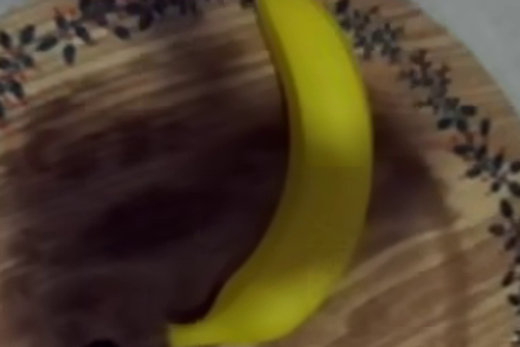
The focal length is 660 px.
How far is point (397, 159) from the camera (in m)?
0.267
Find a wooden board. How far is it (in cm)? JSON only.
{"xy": [54, 218], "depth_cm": 24.1}
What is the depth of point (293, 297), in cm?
23.6
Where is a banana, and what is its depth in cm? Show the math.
Position in the image: (312, 167)
Edge pixels: (250, 344), (331, 15)
Span in the image = √((331 − 250)² + (344 − 15)²) = 339 px
Real span ≈ 12.5 cm
Distance = focal length × real span / span in the image = 660 × 12.5 / 339 = 24.3 cm
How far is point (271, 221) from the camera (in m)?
0.261
